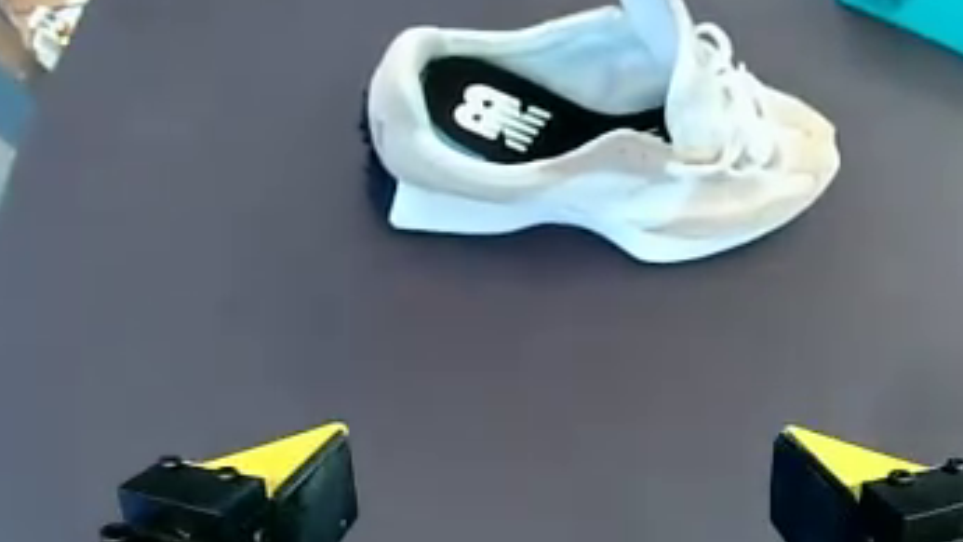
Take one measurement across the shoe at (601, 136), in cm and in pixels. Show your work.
Actual span ~ 14.1 cm
Endpoints: (573, 14), (629, 254)
Span in pixels = sqrt((629 - 573)**2 + (254 - 14)**2) = 246 px
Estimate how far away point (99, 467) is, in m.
0.262
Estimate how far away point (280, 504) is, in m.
0.073
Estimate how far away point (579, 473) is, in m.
0.318
